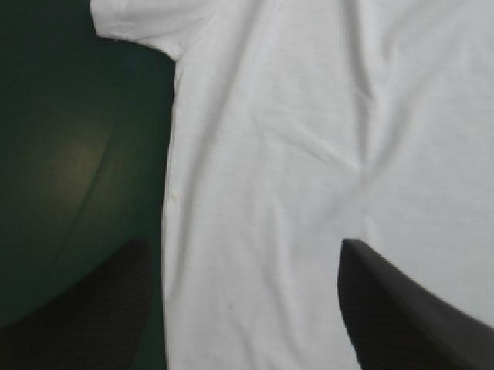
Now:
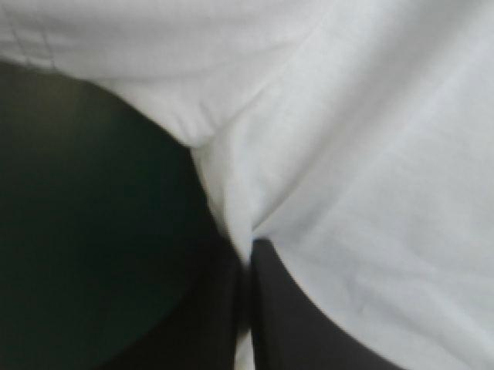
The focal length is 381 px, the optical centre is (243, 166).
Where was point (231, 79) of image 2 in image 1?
[190, 33]
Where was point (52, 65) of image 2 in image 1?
[128, 34]
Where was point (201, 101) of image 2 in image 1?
[180, 42]
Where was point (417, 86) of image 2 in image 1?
[260, 28]
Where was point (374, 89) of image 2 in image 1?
[245, 32]
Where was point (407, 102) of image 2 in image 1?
[258, 35]
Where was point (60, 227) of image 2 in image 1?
[129, 103]
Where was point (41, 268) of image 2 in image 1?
[121, 124]
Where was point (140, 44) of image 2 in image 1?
[157, 22]
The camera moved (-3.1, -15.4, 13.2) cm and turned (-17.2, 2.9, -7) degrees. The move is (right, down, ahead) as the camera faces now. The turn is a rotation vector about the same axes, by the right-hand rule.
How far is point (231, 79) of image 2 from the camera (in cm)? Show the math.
In image 1: (190, 33)
Lens distortion: small
Without the rotation = (190, 33) rotated by (17.2, -2.9, 7) degrees = (187, -125)
Shift in y = -125 − 79 = -204 px
Pixels from centre = -125 − 166 = -291 px
Depth = (focal length × move down − pixels from centre × move ahead) / shift = (381 × (-15.4) − (-291) × 13.2) / (-204) = (-5867.4 − (-3841.2)) / (-204) = -2026.2 / (-204) = 9.9 cm
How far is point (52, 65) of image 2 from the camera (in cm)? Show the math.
In image 1: (128, 34)
Lens distortion: small
Without the rotation = (128, 34) rotated by (17.2, -2.9, 7) degrees = (112, -136)
Shift in y = -136 − 65 = -201 px
Pixels from centre = -136 − 166 = -302 px
Depth = (focal length × move down − pixels from centre × move ahead) / shift = (381 × (-15.4) − (-302) × 13.2) / (-201) = (-5867.4 − (-3986.4)) / (-201) = -1881 / (-201) = 9.4 cm
